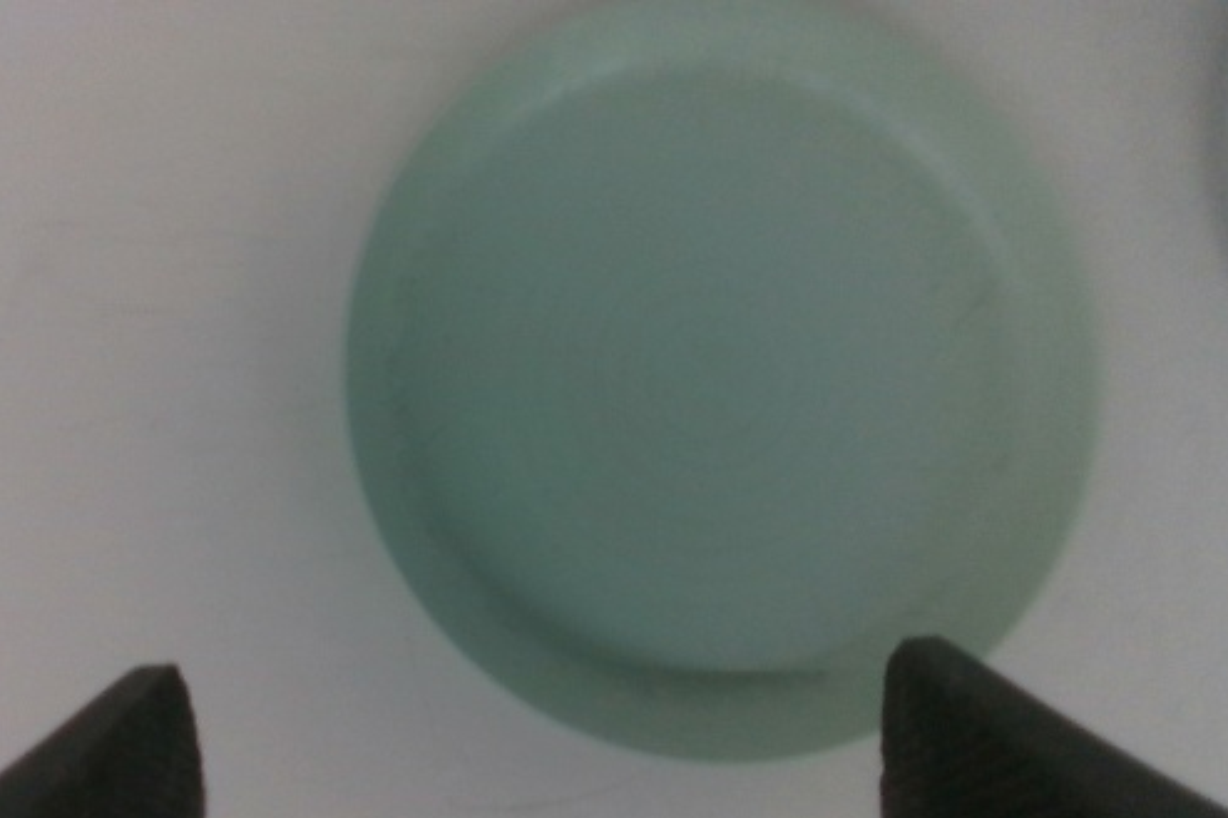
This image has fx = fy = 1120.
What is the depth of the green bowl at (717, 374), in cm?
28.8
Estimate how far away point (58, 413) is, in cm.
26.6
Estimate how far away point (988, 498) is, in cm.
28.8
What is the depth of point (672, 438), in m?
0.277
